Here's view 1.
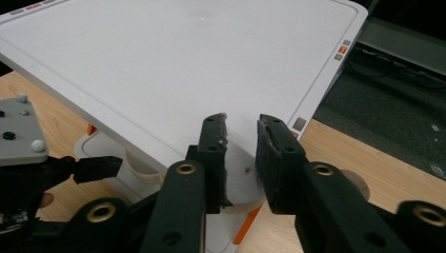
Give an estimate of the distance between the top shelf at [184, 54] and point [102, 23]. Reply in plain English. Roughly 3.1 inches.
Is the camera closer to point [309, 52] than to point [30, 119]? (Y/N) N.
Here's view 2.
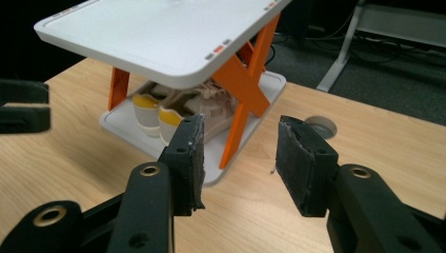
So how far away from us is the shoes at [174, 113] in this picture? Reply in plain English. About 11.0 inches.
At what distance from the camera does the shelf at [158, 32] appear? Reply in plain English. 9.1 inches.
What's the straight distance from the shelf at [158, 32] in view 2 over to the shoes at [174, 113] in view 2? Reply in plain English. Looks like 3.7 inches.
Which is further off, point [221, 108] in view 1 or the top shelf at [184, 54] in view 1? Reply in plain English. Probably the top shelf at [184, 54] in view 1.
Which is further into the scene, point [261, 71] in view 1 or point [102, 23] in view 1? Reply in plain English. Point [102, 23] in view 1 is deeper.
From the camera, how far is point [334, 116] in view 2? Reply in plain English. Around 14.2 inches.
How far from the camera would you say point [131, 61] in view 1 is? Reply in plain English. 6.0 inches or so.
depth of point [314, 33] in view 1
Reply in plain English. Looks like 7.7 inches.
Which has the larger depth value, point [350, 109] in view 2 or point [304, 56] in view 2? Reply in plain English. Point [304, 56] in view 2, it's more distant.
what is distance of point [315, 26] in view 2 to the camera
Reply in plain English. It's 69.9 inches away.
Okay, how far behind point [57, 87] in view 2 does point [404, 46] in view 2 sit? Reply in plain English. Just about 45.0 inches.
